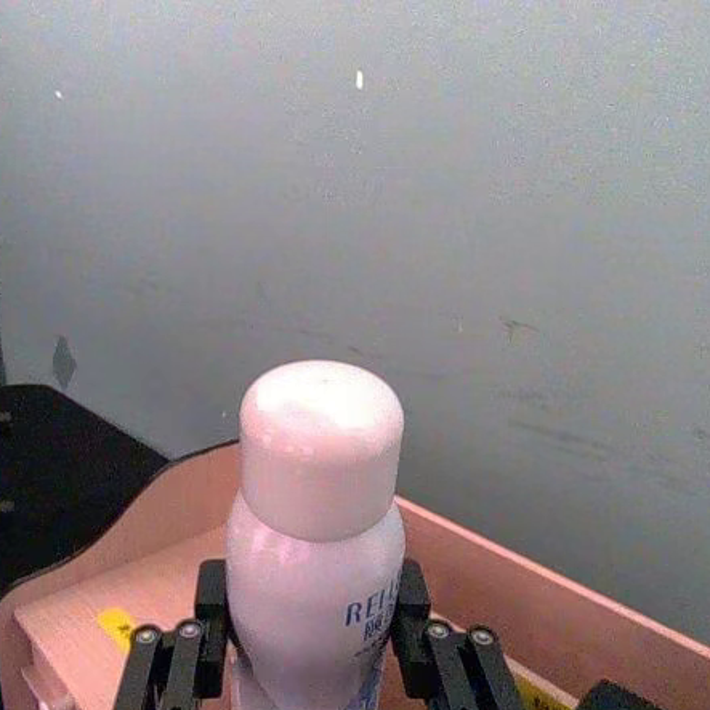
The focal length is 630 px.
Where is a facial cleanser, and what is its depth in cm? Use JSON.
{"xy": [314, 561], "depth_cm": 12.4}
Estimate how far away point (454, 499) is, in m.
0.432
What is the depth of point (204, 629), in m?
0.140
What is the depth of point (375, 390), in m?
0.124
